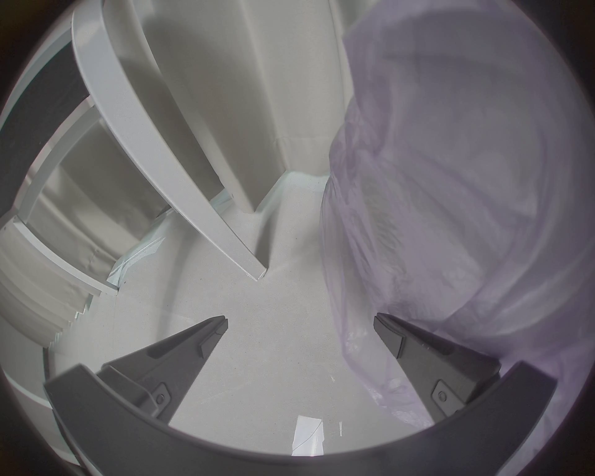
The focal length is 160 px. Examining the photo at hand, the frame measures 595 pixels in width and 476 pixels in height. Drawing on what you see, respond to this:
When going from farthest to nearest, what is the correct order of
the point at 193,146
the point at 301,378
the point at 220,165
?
the point at 193,146 > the point at 220,165 > the point at 301,378

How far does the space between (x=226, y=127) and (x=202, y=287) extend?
27.5cm

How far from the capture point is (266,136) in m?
0.284

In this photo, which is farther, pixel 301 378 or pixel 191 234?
pixel 191 234

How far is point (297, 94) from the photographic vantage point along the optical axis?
0.218m

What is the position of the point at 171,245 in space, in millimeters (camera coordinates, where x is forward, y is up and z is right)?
(354, -17, -327)

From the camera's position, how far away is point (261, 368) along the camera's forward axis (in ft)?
0.596

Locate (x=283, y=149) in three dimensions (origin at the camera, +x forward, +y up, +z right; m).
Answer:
(0.327, 0.196, -0.029)

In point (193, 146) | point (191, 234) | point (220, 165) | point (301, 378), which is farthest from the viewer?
point (191, 234)

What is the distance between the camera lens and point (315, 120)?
0.247 metres

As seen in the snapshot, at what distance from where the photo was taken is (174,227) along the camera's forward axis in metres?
0.393

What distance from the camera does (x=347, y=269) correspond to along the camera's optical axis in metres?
0.229

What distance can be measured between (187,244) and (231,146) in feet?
0.835

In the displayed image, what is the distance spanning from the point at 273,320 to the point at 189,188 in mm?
200

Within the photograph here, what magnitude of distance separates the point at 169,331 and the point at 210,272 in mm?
144

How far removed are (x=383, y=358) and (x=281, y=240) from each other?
0.806 ft

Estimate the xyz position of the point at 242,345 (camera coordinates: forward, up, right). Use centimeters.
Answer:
(20.4, -15.7, -8.0)

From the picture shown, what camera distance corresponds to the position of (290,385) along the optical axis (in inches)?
6.49

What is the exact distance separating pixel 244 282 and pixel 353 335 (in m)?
0.188

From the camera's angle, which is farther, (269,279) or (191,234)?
(191,234)

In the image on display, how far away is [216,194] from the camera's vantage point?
375 mm

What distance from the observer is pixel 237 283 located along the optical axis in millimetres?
261

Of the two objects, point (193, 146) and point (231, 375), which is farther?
point (193, 146)
